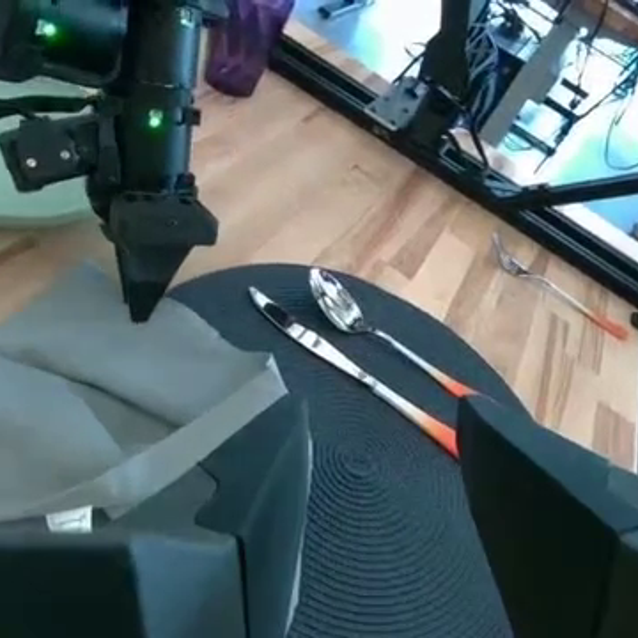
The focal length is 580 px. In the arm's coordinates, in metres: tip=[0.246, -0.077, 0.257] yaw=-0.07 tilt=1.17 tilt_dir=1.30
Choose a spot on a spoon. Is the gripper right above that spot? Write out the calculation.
Spoon: pixel (341, 309)
Spot straight below the gripper: below the image
Error right in the image ~ 0.101 m
Error up in the image ~ 0.303 m
Image right, in the arm's axes = (cos(yaw), sin(yaw)) = (cos(-0.07), sin(-0.07)) = (0.998, -0.070)
Image up, in the arm's axes = (-sin(yaw), cos(yaw)) = (0.070, 0.998)
Move = error right * image right + error up * image up = 0.101 * (0.998, -0.070) + 0.303 * (0.070, 0.998) = (0.122, 0.295) m
New position = tip + move = (0.246, -0.077) + (0.122, 0.295) = (0.368, 0.218) m
Length of the move = sqrt(0.122**2 + 0.295**2) = 0.319 m
Lined up (within 0.02 m)? 0.319 >= 0.02, so no
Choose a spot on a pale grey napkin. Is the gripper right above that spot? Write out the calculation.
Pale grey napkin: pixel (57, 419)
Spot straight below the gripper: below the image
Error right in the image ~ -0.084 m
Error up in the image ~ 0.141 m
Image right, in the arm's axes = (cos(yaw), sin(yaw)) = (cos(-0.07), sin(-0.07)) = (0.998, -0.070)
Image up, in the arm's axes = (-sin(yaw), cos(yaw)) = (0.070, 0.998)
Move = error right * image right + error up * image up = -0.084 * (0.998, -0.070) + 0.141 * (0.070, 0.998) = (-0.074, 0.147) m
New position = tip + move = (0.246, -0.077) + (-0.074, 0.147) = (0.172, 0.070) m
Length of the move = sqrt((-0.074)**2 + 0.147**2) = 0.165 m
Lined up (within 0.02 m)? 0.165 >= 0.02, so no
